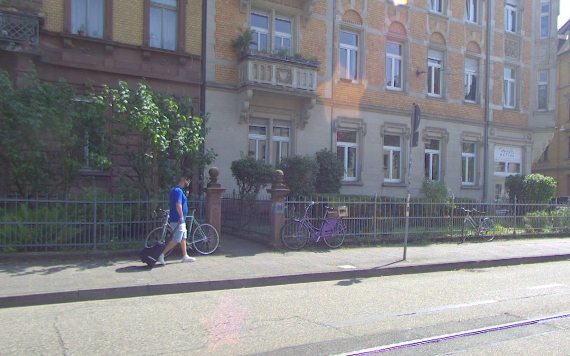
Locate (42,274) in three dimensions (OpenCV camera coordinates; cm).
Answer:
(-407, 156, 798)

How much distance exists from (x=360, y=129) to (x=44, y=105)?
41.2 ft

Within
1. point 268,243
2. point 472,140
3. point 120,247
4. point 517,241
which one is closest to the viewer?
point 120,247

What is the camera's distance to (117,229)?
11.4 meters

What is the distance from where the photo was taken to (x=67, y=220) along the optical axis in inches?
372

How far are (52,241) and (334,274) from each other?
18.5 ft

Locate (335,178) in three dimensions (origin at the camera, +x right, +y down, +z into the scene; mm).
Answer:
(1956, 15, 18091)

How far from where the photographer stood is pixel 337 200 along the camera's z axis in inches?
511

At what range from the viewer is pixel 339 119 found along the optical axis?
1971 centimetres

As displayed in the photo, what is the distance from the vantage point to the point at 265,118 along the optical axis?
18.1 meters

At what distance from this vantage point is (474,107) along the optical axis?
23.5m

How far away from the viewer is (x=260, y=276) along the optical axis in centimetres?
838

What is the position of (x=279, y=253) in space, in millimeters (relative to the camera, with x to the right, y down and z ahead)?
(-122, 1624, 10404)

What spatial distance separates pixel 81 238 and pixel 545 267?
10.3m

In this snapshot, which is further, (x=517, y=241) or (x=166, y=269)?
(x=517, y=241)

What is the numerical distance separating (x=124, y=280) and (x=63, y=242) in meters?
2.38

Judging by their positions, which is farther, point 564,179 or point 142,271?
point 564,179

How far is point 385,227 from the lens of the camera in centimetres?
1364

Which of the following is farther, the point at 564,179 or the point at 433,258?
the point at 564,179

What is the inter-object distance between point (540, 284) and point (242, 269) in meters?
5.34

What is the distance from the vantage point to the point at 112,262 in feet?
29.8

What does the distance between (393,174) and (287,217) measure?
10.9 meters

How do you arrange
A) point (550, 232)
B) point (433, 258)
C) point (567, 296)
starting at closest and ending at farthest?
point (567, 296) < point (433, 258) < point (550, 232)
